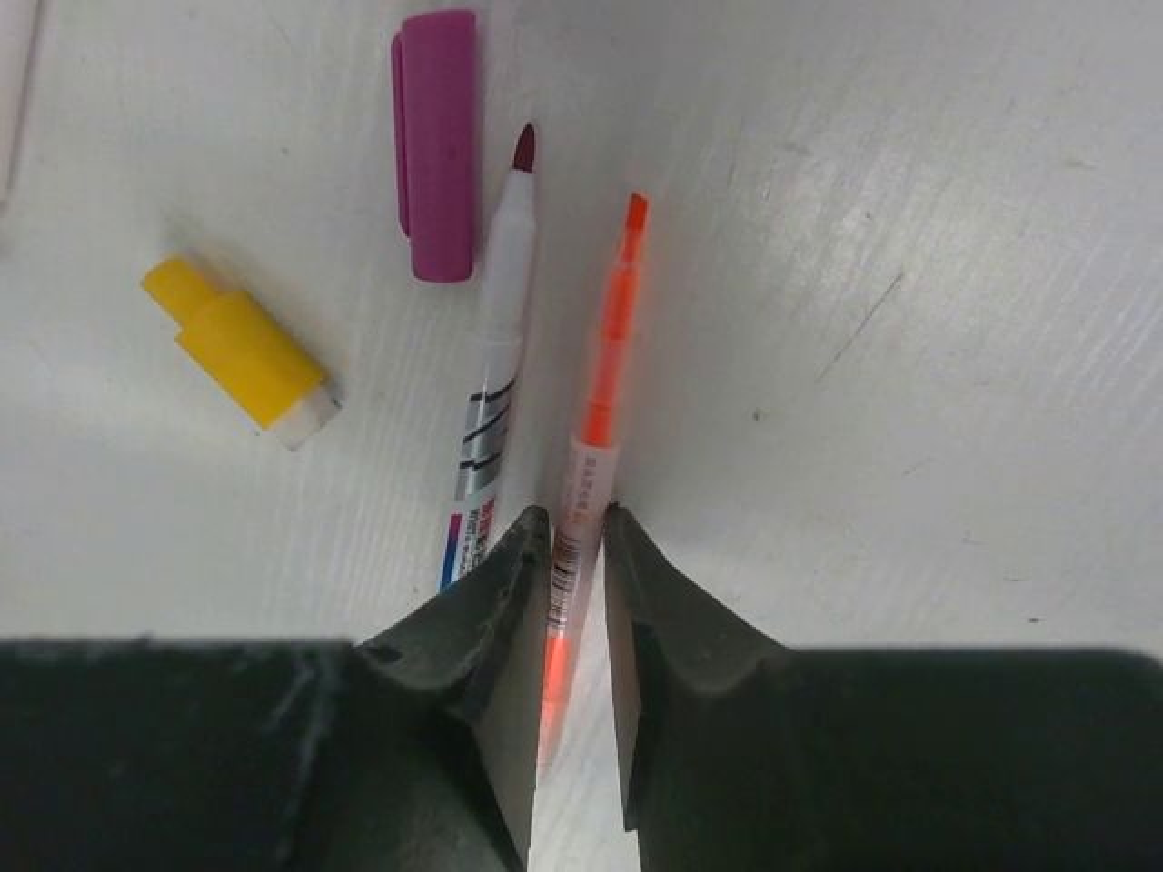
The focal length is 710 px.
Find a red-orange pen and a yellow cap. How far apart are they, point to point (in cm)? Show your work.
Red-orange pen: pixel (591, 467), depth: about 14.3 cm
Yellow cap: pixel (231, 336), depth: about 13.2 cm
Gap in the image plane: about 7.2 cm
Depth gap = 14.3 - 13.2 = 1.1 cm
Total distance = sqrt(gap in the image plane^2 + depth gap^2) = sqrt(7.2^2 + 1.1^2) = 7.3 cm
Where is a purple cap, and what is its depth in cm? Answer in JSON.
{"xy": [433, 46], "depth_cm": 10.8}
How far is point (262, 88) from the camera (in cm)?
12.1
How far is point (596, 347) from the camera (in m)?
0.13
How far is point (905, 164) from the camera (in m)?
0.12
